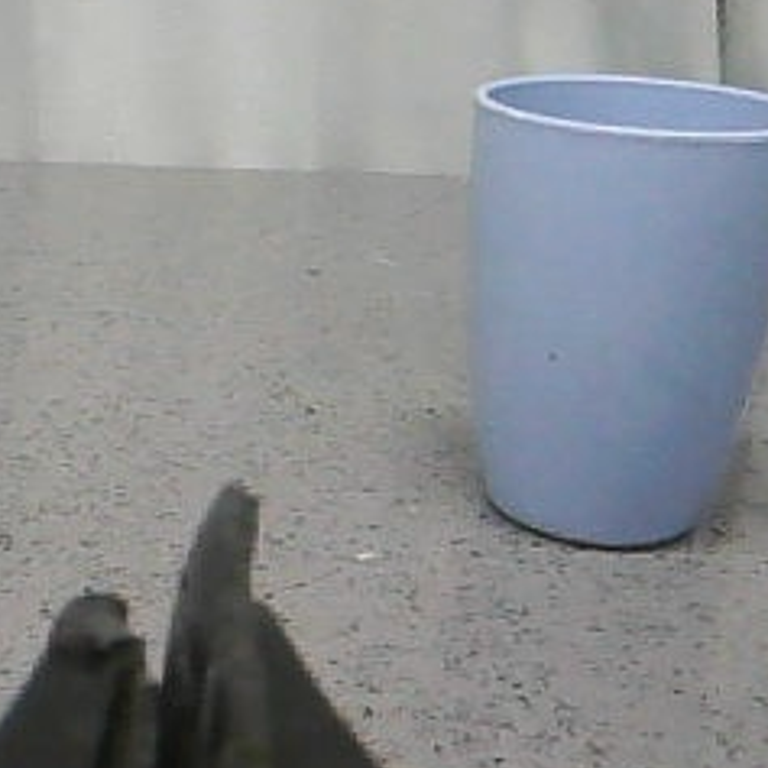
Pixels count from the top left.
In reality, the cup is 6.7 centimetres wide.
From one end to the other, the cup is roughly 12.2 centimetres.
